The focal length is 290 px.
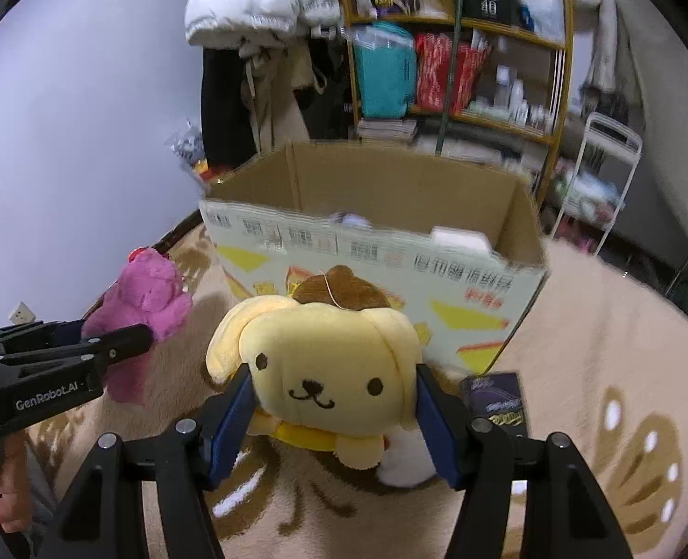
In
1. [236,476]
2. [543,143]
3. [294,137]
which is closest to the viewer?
[236,476]

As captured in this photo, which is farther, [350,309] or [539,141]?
[539,141]

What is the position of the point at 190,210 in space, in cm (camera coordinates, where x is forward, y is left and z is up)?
(109.6, 65.9, 30.6)

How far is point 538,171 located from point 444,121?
0.393 meters

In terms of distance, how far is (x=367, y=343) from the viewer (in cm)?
10.9

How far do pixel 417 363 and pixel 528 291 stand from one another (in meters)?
0.081

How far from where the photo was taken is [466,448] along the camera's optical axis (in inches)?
2.57

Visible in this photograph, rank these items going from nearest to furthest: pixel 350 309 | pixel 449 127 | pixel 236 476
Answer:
1. pixel 350 309
2. pixel 236 476
3. pixel 449 127

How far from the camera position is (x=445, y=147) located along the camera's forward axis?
86.1 cm

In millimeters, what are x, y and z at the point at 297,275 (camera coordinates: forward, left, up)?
(206, 33, 3)

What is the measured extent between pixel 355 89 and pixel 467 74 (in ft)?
1.207

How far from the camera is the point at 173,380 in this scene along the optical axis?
217 mm

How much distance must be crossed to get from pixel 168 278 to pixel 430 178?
23.7 centimetres

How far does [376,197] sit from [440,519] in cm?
29.2

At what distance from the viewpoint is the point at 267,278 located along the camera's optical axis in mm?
224

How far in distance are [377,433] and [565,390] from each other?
20.0 cm

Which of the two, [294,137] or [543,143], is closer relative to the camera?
[543,143]

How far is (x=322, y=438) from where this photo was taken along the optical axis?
0.107 meters

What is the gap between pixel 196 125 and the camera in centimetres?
87.5

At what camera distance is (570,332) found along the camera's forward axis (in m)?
0.221

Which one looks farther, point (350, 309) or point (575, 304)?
point (575, 304)

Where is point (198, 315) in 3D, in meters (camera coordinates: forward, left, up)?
(0.272, 0.152, -0.036)

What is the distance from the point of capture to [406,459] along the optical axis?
5.66 inches
